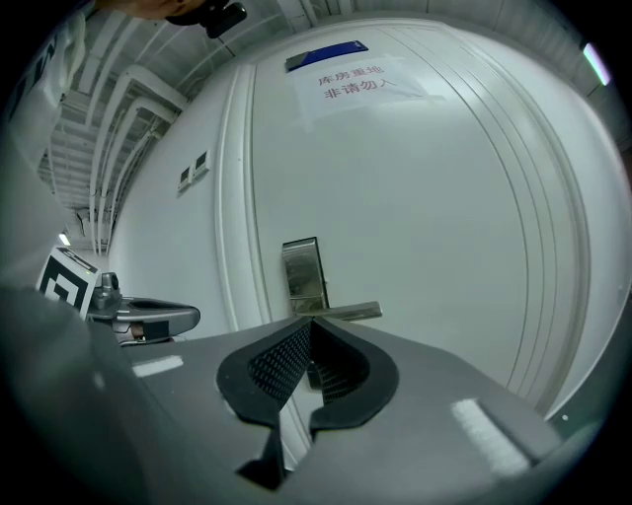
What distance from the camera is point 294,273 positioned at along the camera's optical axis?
0.262 meters

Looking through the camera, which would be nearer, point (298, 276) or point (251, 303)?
point (298, 276)

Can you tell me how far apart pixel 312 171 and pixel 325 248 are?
150mm

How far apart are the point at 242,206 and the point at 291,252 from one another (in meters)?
0.167

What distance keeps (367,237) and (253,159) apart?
316 millimetres

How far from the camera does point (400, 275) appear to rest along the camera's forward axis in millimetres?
219

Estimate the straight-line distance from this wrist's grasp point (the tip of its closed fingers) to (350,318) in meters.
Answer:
0.096

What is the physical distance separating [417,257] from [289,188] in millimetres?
260

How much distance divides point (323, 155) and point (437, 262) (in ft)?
0.917

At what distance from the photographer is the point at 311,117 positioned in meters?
0.269

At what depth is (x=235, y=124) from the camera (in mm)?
327

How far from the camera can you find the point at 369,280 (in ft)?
0.764

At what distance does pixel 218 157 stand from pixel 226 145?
0.134ft

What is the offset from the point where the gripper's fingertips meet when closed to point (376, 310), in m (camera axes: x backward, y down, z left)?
(-0.066, 0.023, -0.082)

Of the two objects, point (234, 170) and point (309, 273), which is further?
point (234, 170)

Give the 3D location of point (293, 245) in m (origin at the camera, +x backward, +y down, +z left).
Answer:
(-0.268, -0.009, 0.042)

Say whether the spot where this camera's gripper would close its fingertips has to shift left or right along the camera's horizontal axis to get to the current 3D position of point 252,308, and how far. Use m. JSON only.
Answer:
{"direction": "left", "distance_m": 0.132}

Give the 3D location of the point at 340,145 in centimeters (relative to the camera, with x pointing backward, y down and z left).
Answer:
(-25.0, -20.1, -4.4)

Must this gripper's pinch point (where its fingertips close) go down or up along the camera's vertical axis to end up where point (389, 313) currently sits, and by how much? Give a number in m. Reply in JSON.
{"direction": "down", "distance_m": 0.051}

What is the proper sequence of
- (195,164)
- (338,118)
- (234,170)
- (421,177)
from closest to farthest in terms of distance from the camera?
1. (421,177)
2. (338,118)
3. (234,170)
4. (195,164)

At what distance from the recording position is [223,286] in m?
0.299

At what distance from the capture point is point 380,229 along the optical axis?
0.230 meters

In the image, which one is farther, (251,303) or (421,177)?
(251,303)

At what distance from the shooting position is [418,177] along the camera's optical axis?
0.211 metres

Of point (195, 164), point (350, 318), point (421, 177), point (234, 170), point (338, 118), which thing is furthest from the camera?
point (195, 164)

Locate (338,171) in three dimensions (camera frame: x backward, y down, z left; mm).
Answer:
(-251, -144, -38)

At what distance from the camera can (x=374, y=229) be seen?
0.763 ft
